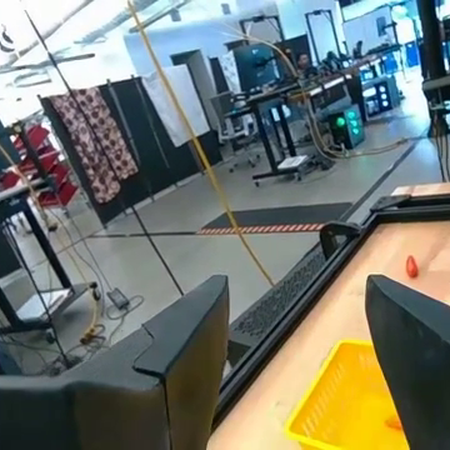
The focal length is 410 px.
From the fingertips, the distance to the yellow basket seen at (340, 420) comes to 28.1cm.
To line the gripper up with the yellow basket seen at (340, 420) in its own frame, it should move 5.4cm right and 21.6cm down.
